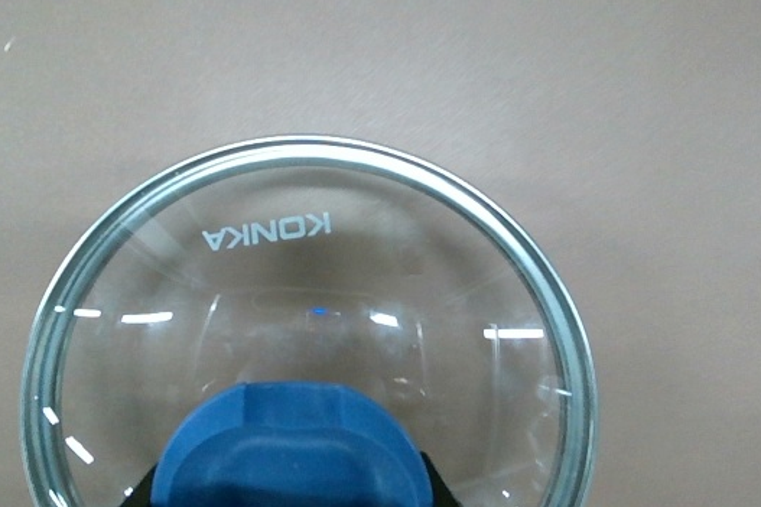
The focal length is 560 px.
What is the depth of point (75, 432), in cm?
20.6
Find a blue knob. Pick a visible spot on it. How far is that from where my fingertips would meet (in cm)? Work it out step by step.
Where the fingertips would meet: at (298, 472), depth ≈ 16.4 cm
Blue knob: at (289, 491), depth ≈ 12.3 cm
Forward = object depth − fingertip depth = 12.3 − 16.4 = -4.1 cm
Right of the fingertips ≈ 0.1 cm
Down from the fingertips ≈ -1.1 cm
Total distance = √(forward² + right² + down²) = √((-4.1)² + 0.1² + (-1.1)²) = 4.2 cm
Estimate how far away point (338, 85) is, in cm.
21.1
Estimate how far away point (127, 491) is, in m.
0.209
